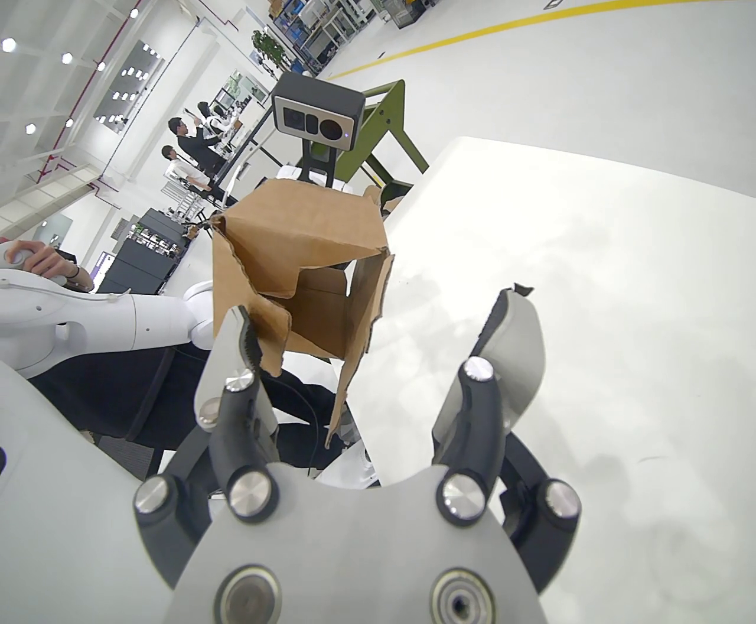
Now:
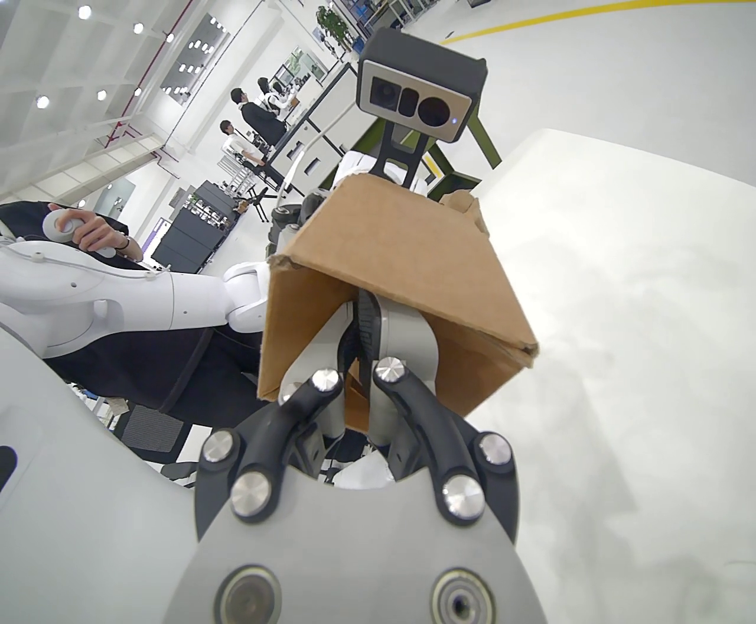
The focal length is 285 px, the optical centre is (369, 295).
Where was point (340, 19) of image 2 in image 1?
[276, 43]
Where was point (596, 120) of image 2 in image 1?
[516, 126]
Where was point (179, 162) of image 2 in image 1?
[119, 191]
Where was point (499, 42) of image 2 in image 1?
[424, 61]
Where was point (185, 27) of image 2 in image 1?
[116, 55]
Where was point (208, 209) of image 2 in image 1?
[154, 238]
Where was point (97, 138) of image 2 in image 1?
[28, 174]
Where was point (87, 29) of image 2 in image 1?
[12, 62]
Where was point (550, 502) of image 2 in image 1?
hidden
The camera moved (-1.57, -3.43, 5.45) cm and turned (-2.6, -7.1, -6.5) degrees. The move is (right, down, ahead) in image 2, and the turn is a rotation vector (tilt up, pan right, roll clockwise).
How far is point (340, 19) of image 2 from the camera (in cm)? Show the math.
Match in image 1: (276, 43)
Lens distortion: too large to triangulate
Depth by eye ≈ 395.9 cm
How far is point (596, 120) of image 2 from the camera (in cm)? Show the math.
Match in image 1: (516, 126)
Lens distortion: too large to triangulate
Depth by eye ≈ 115.9 cm
